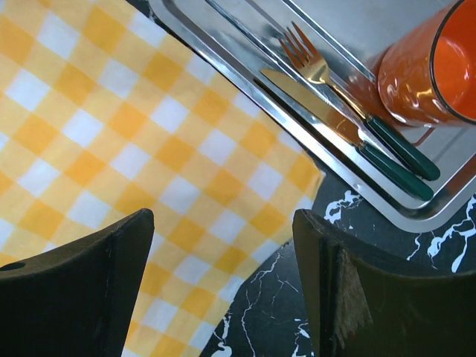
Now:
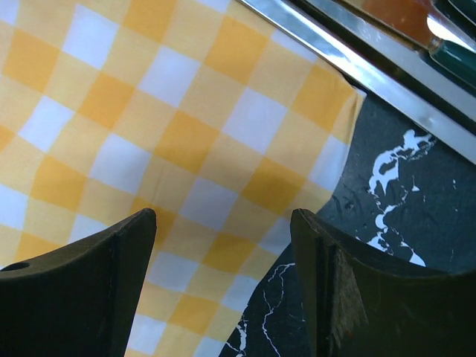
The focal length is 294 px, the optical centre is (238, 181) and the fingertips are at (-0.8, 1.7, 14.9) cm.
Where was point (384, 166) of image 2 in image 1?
[332, 210]
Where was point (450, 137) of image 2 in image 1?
[369, 197]
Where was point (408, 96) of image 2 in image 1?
[347, 170]
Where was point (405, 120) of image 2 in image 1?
[345, 184]
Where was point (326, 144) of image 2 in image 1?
[300, 199]
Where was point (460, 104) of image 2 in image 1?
[376, 178]
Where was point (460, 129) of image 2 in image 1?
[375, 193]
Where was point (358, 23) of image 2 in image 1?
[318, 123]
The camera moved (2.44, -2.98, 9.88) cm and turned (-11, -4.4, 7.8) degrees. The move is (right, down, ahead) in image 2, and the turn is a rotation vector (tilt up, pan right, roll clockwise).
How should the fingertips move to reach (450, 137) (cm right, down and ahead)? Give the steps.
Match in image 1: (369, 197)
Lens distortion: small
Without the rotation = (369, 197) rotated by (11, 4.4, -7.8) degrees = (396, 119)
Disparity in x = 396 - 450 = -54 px
Pixels from centre = 396 - 238 = 158 px
Depth = (focal length · move right - pixels from centre · move ahead) / disparity = (294 · 2.44 - 158 · 9.88) / (-54) = (717.36 - 1561.04) / (-54) = -843.68 / (-54) = 15.6 cm
Right of the camera ≈ 11.4 cm
Down from the camera ≈ -2.4 cm
From the fingertips = (right, down, depth) - fingertips = (11.4, -2.4, 15.6) - (-0.8, 1.7, 14.9) = (12.2, -4.1, 0.7) cm
Between the fingers? no
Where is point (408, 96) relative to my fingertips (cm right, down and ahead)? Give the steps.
Match in image 1: (347, 170)
Lens distortion: small
Without the rotation = (347, 170) rotated by (11, 4.4, -7.8) degrees = (371, 94)
Disparity in x = 371 - 408 = -37 px
Pixels from centre = 371 - 238 = 133 px
Depth = (focal length · move right - pixels from centre · move ahead) / disparity = (294 · 2.44 - 133 · 9.88) / (-37) = (717.36 - 1314.04) / (-37) = -596.68 / (-37) = 16.1 cm
Right of the camera ≈ 9.5 cm
Down from the camera ≈ -4.7 cm
From the fingertips = (right, down, depth) - fingertips = (9.5, -4.7, 16.1) - (-0.8, 1.7, 14.9) = (10.3, -6.4, 1.2) cm
Between the fingers? no
